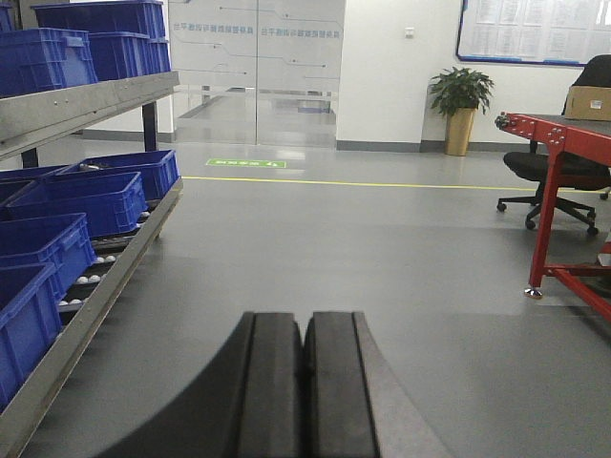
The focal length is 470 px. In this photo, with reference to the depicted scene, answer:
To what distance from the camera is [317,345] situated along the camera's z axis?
98 mm

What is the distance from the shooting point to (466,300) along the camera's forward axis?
207.4cm

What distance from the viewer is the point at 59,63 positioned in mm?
1191

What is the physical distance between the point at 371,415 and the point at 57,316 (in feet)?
3.919

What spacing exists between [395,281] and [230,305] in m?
0.798

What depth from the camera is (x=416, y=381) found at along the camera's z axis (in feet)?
5.059

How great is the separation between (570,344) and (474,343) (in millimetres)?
362

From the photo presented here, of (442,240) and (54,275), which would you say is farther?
(442,240)

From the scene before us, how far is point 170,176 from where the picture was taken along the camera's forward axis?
89.87 inches

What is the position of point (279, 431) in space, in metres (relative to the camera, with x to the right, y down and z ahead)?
(-0.003, 0.037, 0.076)

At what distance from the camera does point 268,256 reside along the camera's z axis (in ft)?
7.943

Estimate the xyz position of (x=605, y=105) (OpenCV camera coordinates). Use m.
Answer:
(1.454, -0.485, 2.205)

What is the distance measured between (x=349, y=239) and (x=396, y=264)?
38.0cm

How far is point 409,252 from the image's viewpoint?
2541mm

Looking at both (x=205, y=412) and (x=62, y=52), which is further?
(x=62, y=52)

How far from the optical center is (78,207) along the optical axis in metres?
1.681

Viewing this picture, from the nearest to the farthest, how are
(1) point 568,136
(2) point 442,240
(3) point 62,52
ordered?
(3) point 62,52 → (1) point 568,136 → (2) point 442,240

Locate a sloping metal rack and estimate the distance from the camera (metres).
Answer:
[109,278], 1.371 metres
